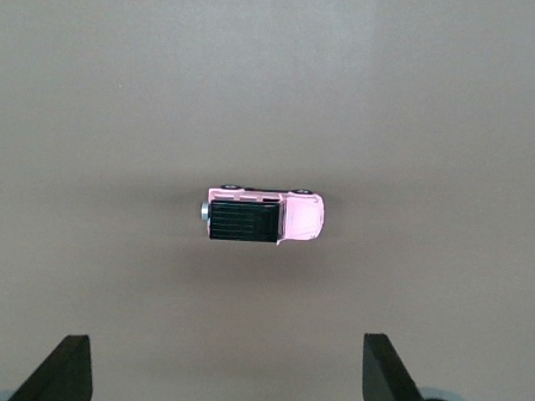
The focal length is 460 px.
1. What's the fingertip-to-target distance if the target is the pink jeep toy? I need it in cm. Tell me briefly.
About 30.3 cm from the pink jeep toy.
